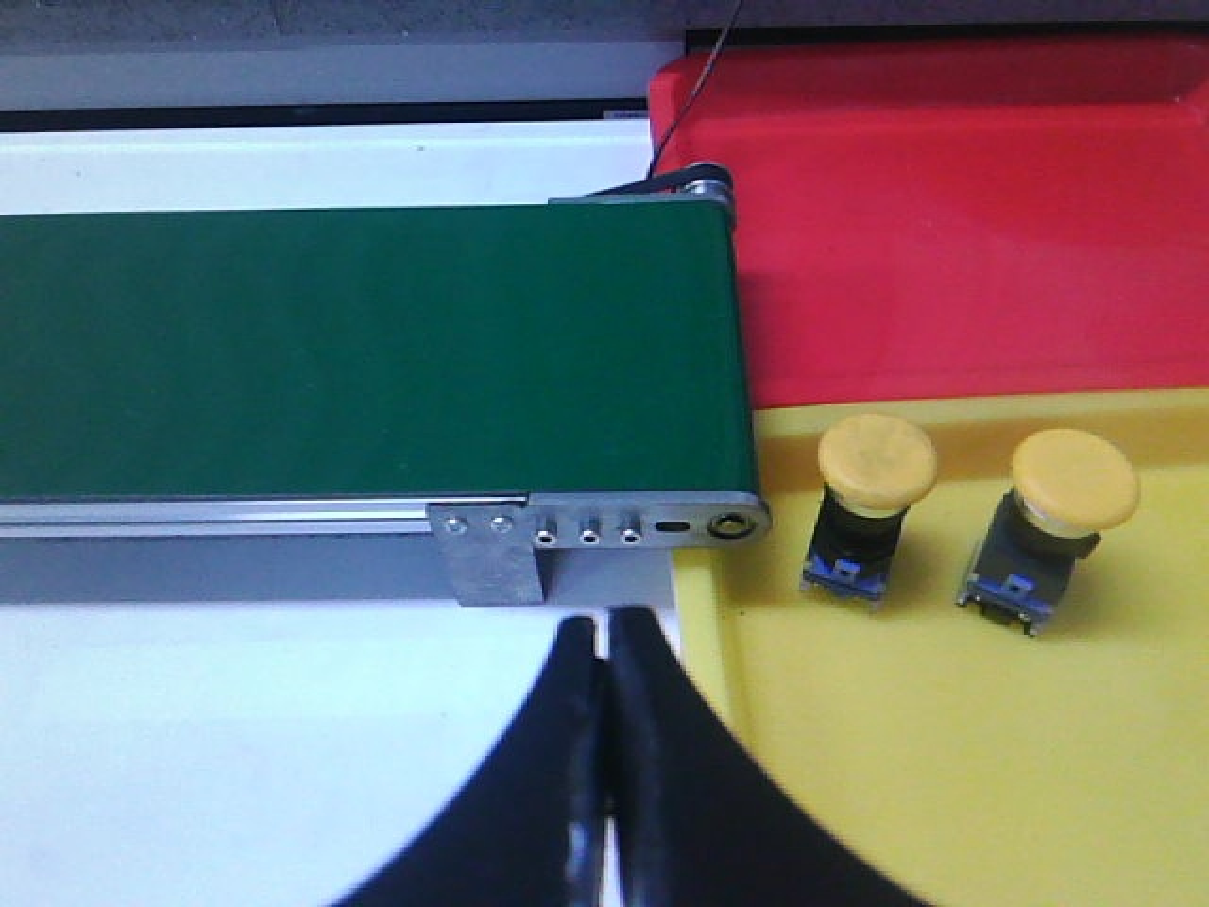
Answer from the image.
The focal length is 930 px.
Can you estimate how wide the yellow button near (875,458) actually is? Measure in millimeters.
Answer:
Approximately 37 millimetres.
